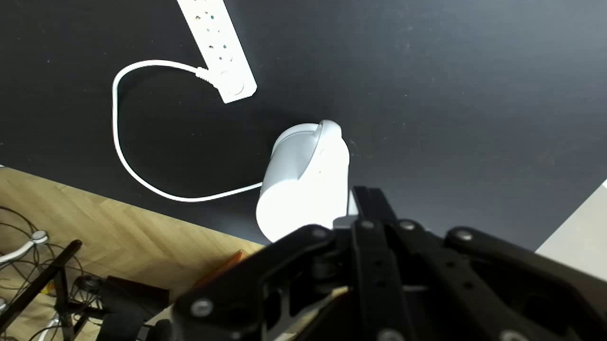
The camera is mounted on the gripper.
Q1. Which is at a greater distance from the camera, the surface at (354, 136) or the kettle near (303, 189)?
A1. The surface at (354, 136).

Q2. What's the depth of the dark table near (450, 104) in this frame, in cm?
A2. 54.9 cm.

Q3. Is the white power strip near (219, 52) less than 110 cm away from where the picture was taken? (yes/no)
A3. Yes.

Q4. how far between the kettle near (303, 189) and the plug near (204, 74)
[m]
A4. 0.225 m.

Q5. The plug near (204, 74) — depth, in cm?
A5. 50.0 cm.

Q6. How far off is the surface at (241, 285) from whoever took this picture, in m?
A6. 0.093 m.

